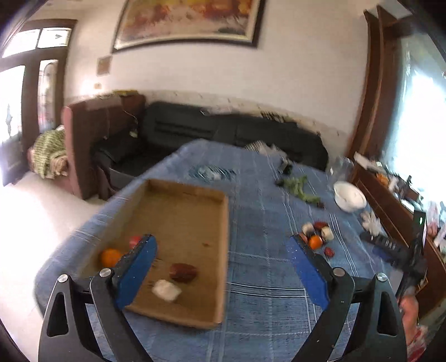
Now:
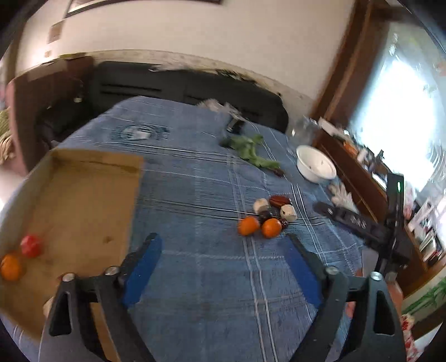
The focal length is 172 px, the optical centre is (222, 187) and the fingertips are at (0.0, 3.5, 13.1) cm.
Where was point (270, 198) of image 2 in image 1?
[313, 223]
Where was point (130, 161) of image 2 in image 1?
[216, 195]
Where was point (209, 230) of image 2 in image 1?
[273, 243]
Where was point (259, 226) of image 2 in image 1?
[307, 241]
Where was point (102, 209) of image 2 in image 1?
[198, 226]
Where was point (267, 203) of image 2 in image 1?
[311, 226]
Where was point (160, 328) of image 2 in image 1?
[243, 299]
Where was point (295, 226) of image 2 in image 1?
[332, 243]
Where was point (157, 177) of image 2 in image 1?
[235, 207]
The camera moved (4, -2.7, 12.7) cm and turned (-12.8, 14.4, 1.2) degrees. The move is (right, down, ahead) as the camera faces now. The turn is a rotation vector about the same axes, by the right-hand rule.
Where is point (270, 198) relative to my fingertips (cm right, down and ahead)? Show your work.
Same point in image 1: (313, 223)
Lens distortion: too large to triangulate
Depth: about 33.2 cm
Right of the camera: about 9.6 cm
Down from the camera: about 2.2 cm
Offset = (right, down, depth) - fingertips = (9.6, 2.2, 33.2) - (0.0, 3.5, 13.1) = (9.6, -1.3, 20.1) cm
Is that point where the fingertips would close? no
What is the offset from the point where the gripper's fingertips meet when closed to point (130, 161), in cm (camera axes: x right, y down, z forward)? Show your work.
Same point in image 1: (216, 195)
Lens distortion: too large to triangulate
Depth: about 25.9 cm
Right of the camera: about -15.6 cm
Down from the camera: about -4.4 cm
Offset = (right, down, depth) - fingertips = (-15.6, -4.4, 25.9) - (0.0, 3.5, 13.1) = (-15.6, -7.9, 12.8) cm
Is that point where the fingertips would close? no
